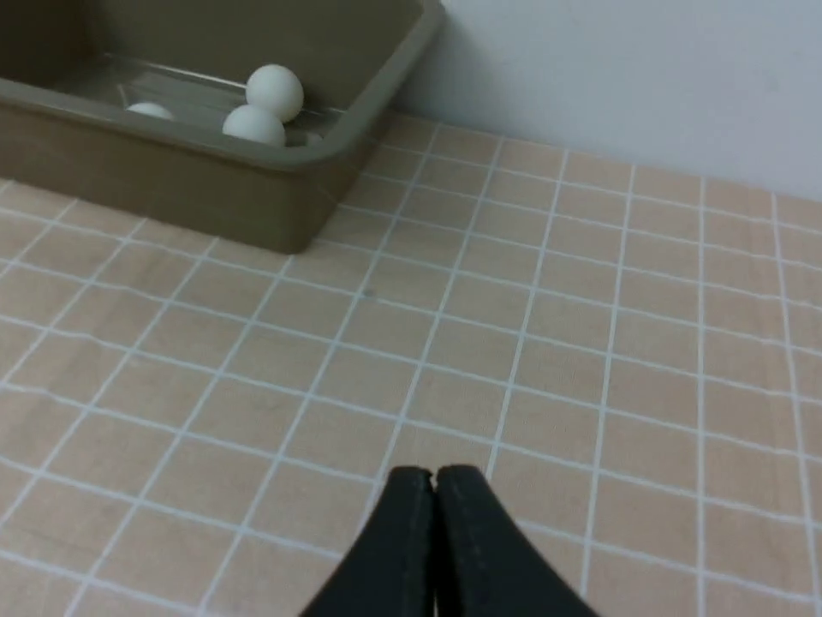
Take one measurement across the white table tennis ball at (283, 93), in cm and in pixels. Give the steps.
True size ≈ 4.1 cm
Endpoints: (250, 76), (302, 104)
Apparent size = √((302 - 250)² + (104 - 76)²) = 59 px
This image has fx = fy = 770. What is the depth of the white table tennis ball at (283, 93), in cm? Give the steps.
Distance from the camera = focal length × true size / apparent size = 770 × 4.1 / 59 = 53.5 cm
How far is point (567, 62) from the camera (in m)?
0.54
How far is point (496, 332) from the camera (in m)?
0.43
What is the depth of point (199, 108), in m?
0.58
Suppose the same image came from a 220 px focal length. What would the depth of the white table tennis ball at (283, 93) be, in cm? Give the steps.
Distance from the camera = focal length × true size / apparent size = 220 × 4.1 / 59 = 15.3 cm
